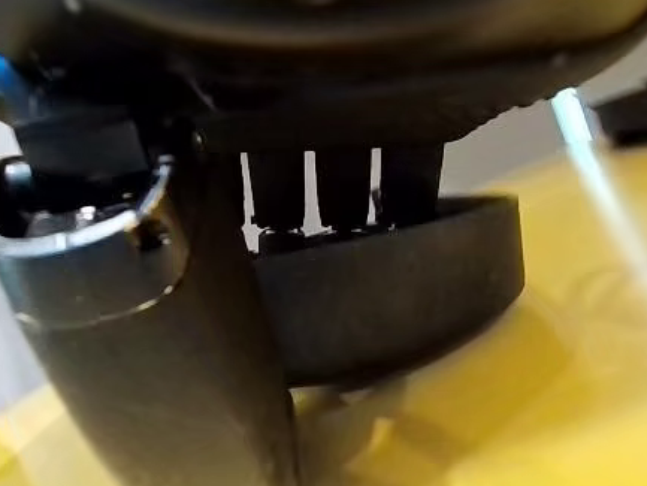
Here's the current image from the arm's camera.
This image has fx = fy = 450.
[request] For this image, determine the depth of pixel (407, 151). Answer in mm.
[reply] ~110 millimetres
[request] what depth is pixel (431, 299) at
Answer in mm.
[reply] ~95 millimetres
[request] Checking: how far is pixel (256, 11) from my camera right now? Answer in mm.
[reply] ~47 millimetres
[request] Tell me how far it is between pixel (256, 11) and pixel (407, 151). Answer in mm.
[reply] ~69 millimetres
[request] Taking depth into account, what's the distance between pixel (454, 482) and pixel (419, 429)? Answer in mm.
[reply] ~18 millimetres
[request] Guess how far pixel (454, 482) is from the lens. Answer in mm.
[reply] ~79 millimetres
[request] What's the depth to pixel (419, 429)? Answer in mm.
[reply] ~96 millimetres
